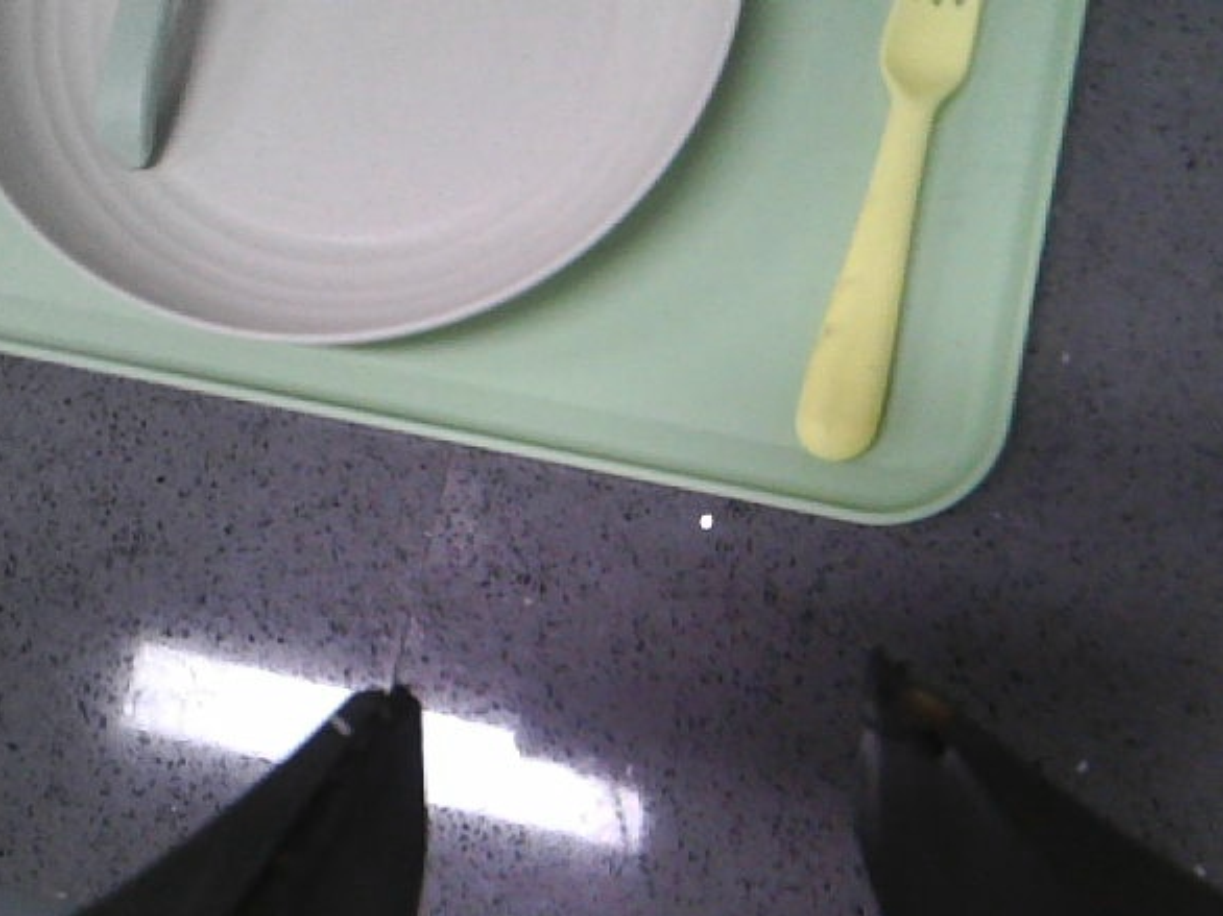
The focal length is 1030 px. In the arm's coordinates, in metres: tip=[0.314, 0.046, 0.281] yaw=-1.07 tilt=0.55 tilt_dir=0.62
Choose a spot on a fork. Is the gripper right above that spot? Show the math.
Fork: pixel (929, 32)
Going straight down, the gripper lands at: (682, 708)
Error right in the picture: about 0.076 m
Error up in the picture: about 0.187 m
Picture right, in the arm's axes = (cos(yaw), sin(yaw)) = (cos(-1.07), sin(-1.07)) = (0.480, -0.877)
Picture up, in the arm's axes = (-sin(yaw), cos(yaw)) = (0.877, 0.480)
Move = error right * picture right + error up * picture up = 0.076 * (0.480, -0.877) + 0.187 * (0.877, 0.480) = (0.200, 0.023) m
Goal = tip + move = (0.314, 0.046) + (0.200, 0.023) = (0.514, 0.069) m
Distance to move = sqrt(0.200^2 + 0.023^2) = 0.201 m
Lined up (within 0.02 m)? 0.201 >= 0.02, so no
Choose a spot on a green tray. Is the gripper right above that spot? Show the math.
Green tray: pixel (652, 364)
Going straight down, the gripper lands at: (682, 708)
Error right in the picture: about -0.005 m
Error up in the picture: about 0.095 m
Picture right, in the arm's axes = (cos(yaw), sin(yaw)) = (cos(-1.07), sin(-1.07)) = (0.480, -0.877)
Picture up, in the arm's axes = (-sin(yaw), cos(yaw)) = (0.877, 0.480)
Move = error right * picture right + error up * picture up = -0.005 * (0.480, -0.877) + 0.095 * (0.877, 0.480) = (0.081, 0.050) m
Goal = tip + move = (0.314, 0.046) + (0.081, 0.050) = (0.395, 0.096) m
Distance to move = sqrt(0.081^2 + 0.050^2) = 0.095 m
Lined up (within 0.02 m)? 0.095 >= 0.02, so no
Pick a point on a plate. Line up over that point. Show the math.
Plate: pixel (378, 167)
Going straight down, the gripper lands at: (682, 708)
Error right in the picture: about -0.083 m
Error up in the picture: about 0.156 m
Picture right, in the arm's axes = (cos(yaw), sin(yaw)) = (cos(-1.07), sin(-1.07)) = (0.480, -0.877)
Picture up, in the arm's axes = (-sin(yaw), cos(yaw)) = (0.877, 0.480)
Move = error right * picture right + error up * picture up = -0.083 * (0.480, -0.877) + 0.156 * (0.877, 0.480) = (0.097, 0.148) m
Goal = tip + move = (0.314, 0.046) + (0.097, 0.148) = (0.411, 0.194) m
Distance to move = sqrt(0.097^2 + 0.148^2) = 0.177 m
Lined up already (within 0.02 m)? 0.177 >= 0.02, so no
